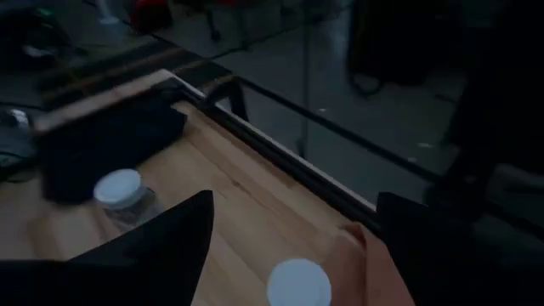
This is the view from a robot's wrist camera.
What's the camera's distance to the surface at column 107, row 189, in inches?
10.9 in from the camera.
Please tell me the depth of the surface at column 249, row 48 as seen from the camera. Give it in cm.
308.2 cm, roughly.
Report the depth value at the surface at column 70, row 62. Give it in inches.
Maybe 121.1 in.
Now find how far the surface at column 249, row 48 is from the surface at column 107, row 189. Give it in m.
I get 3.066 m.
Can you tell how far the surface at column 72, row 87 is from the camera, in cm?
It's about 260.4 cm away.
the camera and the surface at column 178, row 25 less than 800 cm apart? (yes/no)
yes
